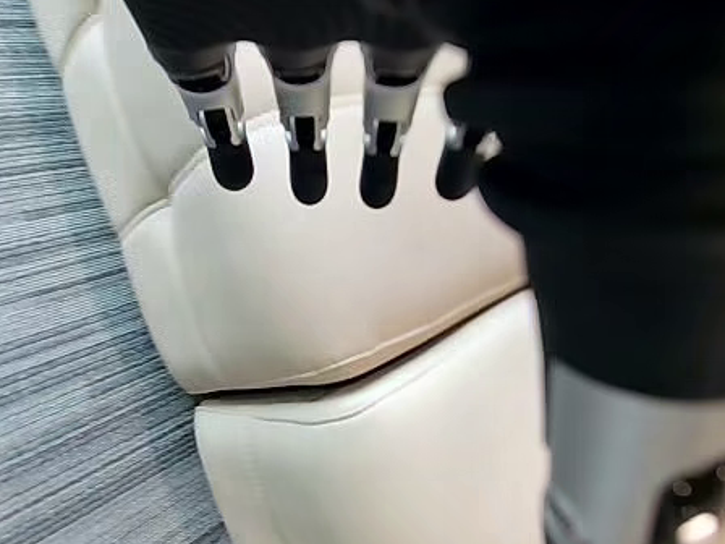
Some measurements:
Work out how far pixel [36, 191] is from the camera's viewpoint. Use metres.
0.639 metres
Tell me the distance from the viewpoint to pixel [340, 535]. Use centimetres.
38.7 centimetres
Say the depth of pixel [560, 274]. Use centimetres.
5.5 centimetres
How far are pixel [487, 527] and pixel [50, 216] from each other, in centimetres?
60.1 centimetres
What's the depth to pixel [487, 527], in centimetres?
39.7 centimetres
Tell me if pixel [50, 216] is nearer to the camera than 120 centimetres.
Yes
